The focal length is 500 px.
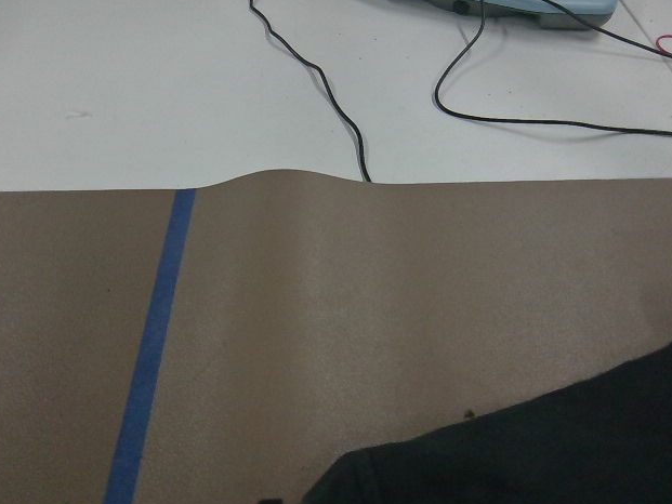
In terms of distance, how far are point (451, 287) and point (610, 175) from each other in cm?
26.8

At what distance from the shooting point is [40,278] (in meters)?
0.221

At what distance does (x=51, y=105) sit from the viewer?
1.517 ft

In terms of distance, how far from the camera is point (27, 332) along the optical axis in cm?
20.5

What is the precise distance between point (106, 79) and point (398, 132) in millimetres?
287

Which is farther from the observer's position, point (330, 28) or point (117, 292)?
point (330, 28)

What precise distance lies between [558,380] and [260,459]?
0.375 feet

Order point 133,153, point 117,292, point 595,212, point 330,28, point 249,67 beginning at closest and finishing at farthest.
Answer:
point 117,292 → point 595,212 → point 133,153 → point 249,67 → point 330,28

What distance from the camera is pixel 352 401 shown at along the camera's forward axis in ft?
0.610

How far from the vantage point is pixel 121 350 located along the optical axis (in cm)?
19.9

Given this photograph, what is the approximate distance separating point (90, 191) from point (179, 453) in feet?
0.471

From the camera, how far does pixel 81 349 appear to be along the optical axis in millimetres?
200

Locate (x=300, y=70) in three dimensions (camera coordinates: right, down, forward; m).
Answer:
(-0.035, -0.178, 0.494)

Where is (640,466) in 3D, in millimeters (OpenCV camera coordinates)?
(104, 73, 171)

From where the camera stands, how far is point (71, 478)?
171 millimetres

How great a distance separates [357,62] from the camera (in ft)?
1.646

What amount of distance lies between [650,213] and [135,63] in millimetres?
469

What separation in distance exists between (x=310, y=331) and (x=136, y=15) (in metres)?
0.508

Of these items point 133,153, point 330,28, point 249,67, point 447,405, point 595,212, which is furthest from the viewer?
point 330,28

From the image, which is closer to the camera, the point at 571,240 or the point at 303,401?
the point at 303,401

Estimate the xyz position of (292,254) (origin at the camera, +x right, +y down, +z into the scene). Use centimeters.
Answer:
(-1.9, 0.1, 22.7)

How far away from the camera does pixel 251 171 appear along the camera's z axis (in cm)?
40.8

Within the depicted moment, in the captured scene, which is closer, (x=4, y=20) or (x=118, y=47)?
(x=118, y=47)
